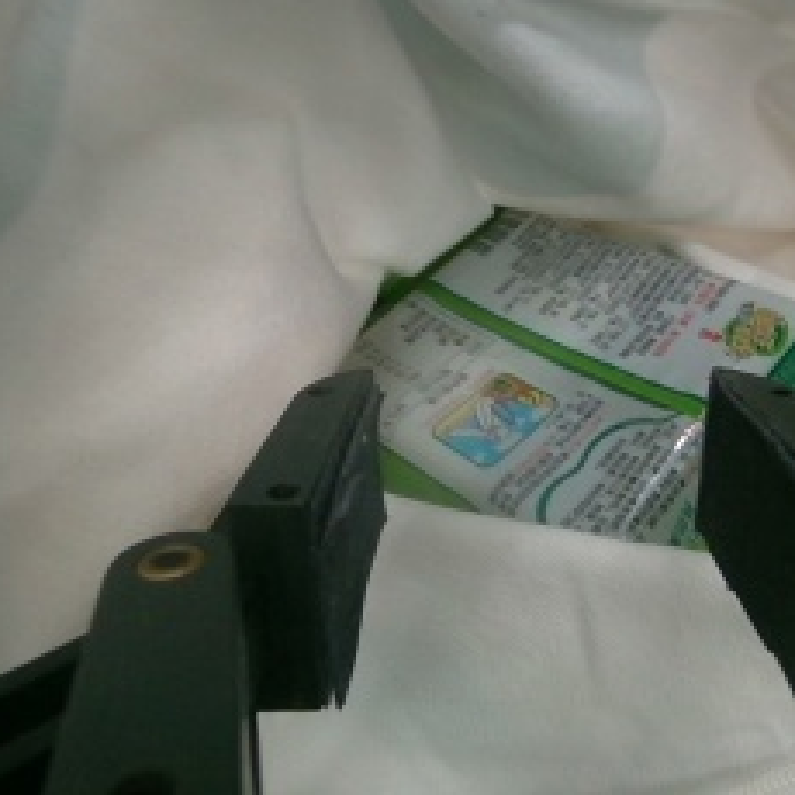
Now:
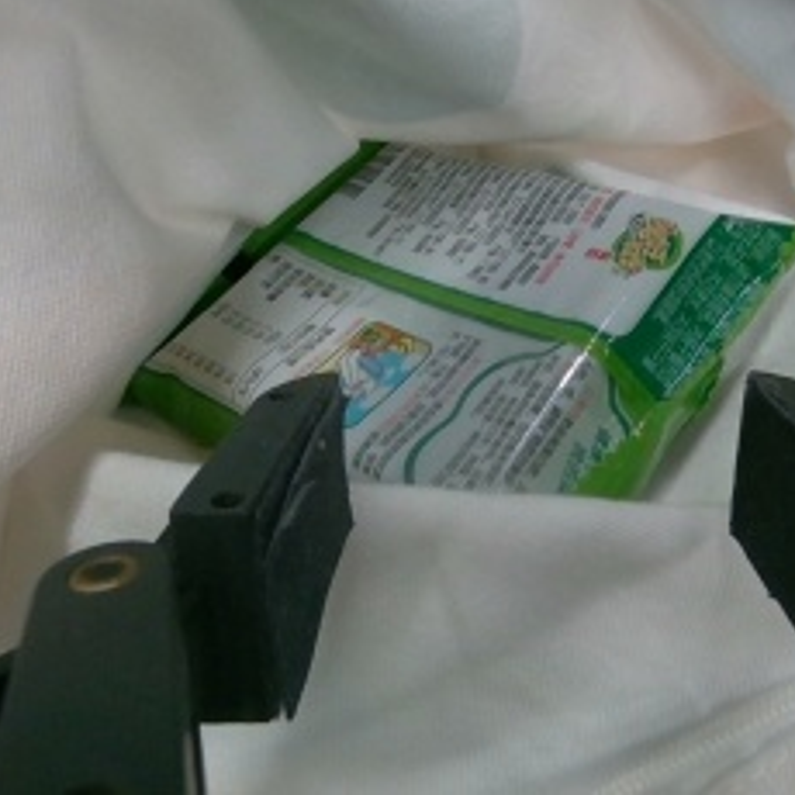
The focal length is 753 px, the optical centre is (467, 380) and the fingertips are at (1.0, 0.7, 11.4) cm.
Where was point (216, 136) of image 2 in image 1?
[388, 200]
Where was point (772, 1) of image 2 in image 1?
out of view
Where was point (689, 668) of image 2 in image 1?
[776, 708]
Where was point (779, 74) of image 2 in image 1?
out of view
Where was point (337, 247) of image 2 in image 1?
[468, 299]
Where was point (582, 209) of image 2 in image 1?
[696, 292]
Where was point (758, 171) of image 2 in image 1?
out of view
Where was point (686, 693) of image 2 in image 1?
[770, 731]
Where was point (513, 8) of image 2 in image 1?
[659, 117]
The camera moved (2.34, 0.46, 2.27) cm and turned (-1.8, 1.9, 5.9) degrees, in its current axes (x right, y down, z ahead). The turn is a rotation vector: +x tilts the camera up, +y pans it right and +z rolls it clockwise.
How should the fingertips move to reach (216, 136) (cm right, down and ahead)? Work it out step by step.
Same point in image 1: (388, 200)
Lens distortion: small
Corrected for the turn = (388, 200) rotated by (1.8, -1.9, -5.9) degrees = (342, 184)
Shift in x = 342 − 216 = 126 px
Pixels from centre = 342 − 467 = -125 px
Depth = (focal length × move right − pixels from centre × move ahead) / shift = (753 × 2.34 − (-125) × 2.27) / 126 = (1762.02 − (-283.75)) / 126 = 2045.77 / 126 = 16.2 cm
Right of the camera = (x − centre x) × depth / focal length = (216 − 467) × 16.2 / 753 = -5.4 cm
Down from the camera = (y − centre y) × depth / focal length = (136 − 380) × 16.2 / 753 = -5.2 cm
Offset = (right, down, depth) − fingertips = (-5.4, -5.2, 16.2) − (1.0, 0.7, 11.4) = (-6.4, -5.9, 4.8) cm
Between the fingers? no
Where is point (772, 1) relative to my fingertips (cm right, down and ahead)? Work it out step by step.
Same point in image 1: out of view, so can't triangulate
Depth ≈ 20.1 cm
Right of the camera = (x − centre x) × depth / focal length = (772 − 467) × 20.1 / 753 = 8.1 cm
Down from the camera = (y − centre y) × depth / focal length = (1 − 380) × 20.1 / 753 = -10.1 cm
Offset = (right, down, depth) − fingertips = (8.1, -10.1, 20.1) − (1.0, 0.7, 11.4) = (7.1, -10.8, 8.7) cm
Between the fingers? no
